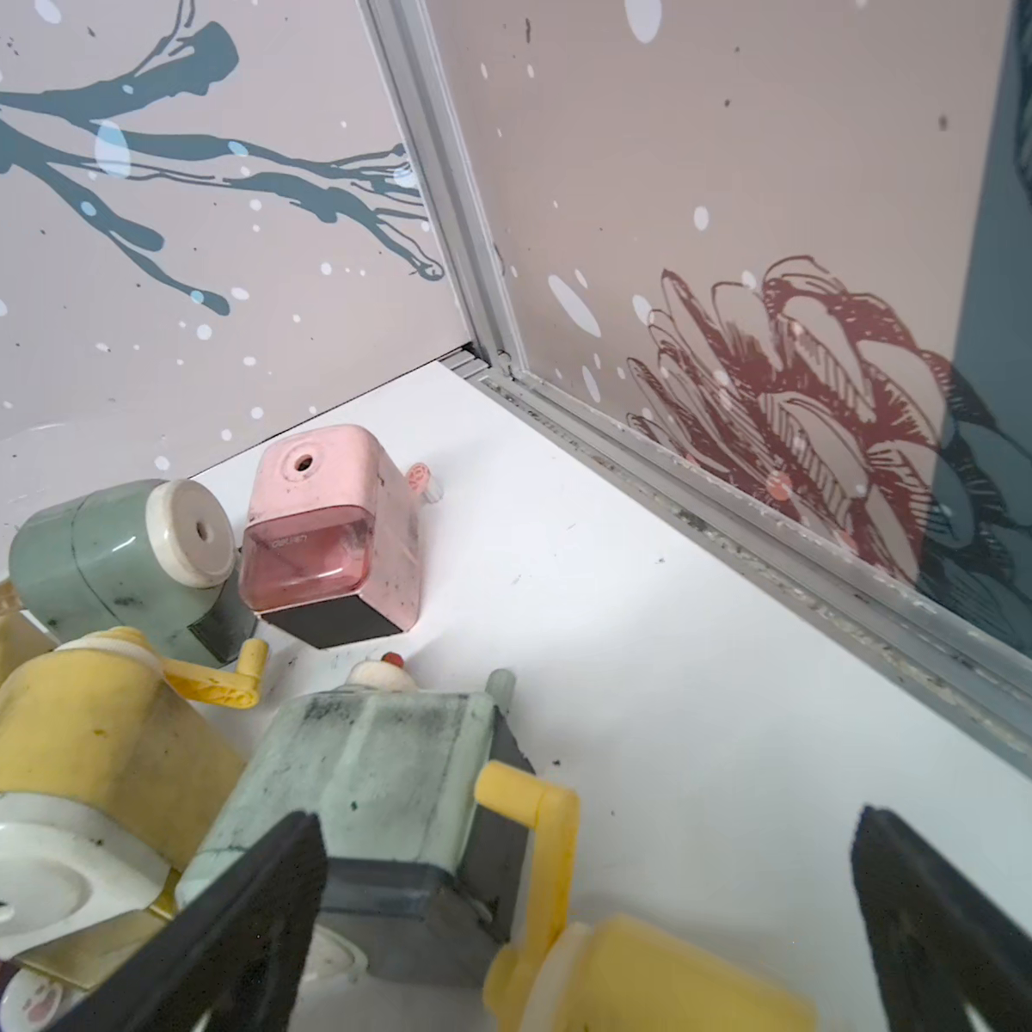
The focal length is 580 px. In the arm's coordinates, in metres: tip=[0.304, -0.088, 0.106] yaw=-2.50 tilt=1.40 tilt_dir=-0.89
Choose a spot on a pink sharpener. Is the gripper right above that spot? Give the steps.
Pink sharpener: at (339, 537)
Going straight down, the gripper lands at: (639, 972)
Offset right in the picture ≈ -0.116 m
Offset up in the picture ≈ 0.143 m
Picture right, in the arm's axes = (cos(yaw), sin(yaw)) = (cos(-2.50), sin(-2.50)) = (-0.801, -0.598)
Picture up, in the arm's axes = (-sin(yaw), cos(yaw)) = (0.598, -0.801)
Move = offset right × picture right + offset up × picture up = -0.116 × (-0.801, -0.598) + 0.143 × (0.598, -0.801) = (0.178, -0.045) m
Target = tip + move = (0.304, -0.088) + (0.178, -0.045) = (0.482, -0.133) m
Length of the move = √(0.178² + (-0.045)²) = 0.184 m
Lined up (within 0.02 m)? 0.184 ≥ 0.02, so no
